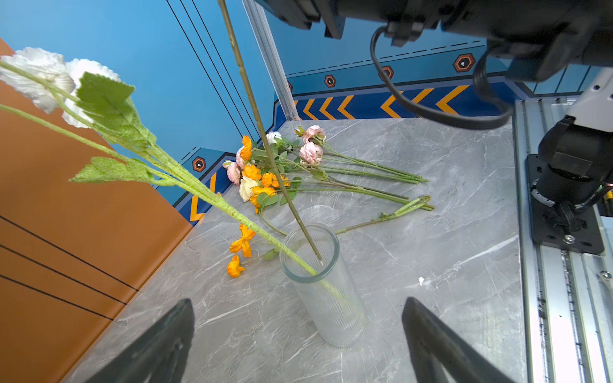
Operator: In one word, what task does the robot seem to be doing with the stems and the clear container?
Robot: Arranging
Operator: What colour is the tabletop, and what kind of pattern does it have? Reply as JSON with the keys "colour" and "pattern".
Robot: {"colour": "grey", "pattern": "marbled"}
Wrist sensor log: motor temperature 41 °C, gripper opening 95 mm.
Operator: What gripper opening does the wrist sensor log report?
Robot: The log reports a gripper opening of 95 mm.
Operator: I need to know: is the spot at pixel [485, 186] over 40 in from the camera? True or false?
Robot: False
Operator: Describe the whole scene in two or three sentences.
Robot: A clear cylindrical vase stands on a grey marbled surface with long flower stems in it, including one with white blooms. More flowers in pink, orange and white lie on the surface behind it, and part of a dark robot arm reaches in from the upper right. Blue and orange panels surround the work area, with chevron stripes along the edge.
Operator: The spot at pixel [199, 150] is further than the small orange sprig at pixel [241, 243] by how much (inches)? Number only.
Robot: 7.6
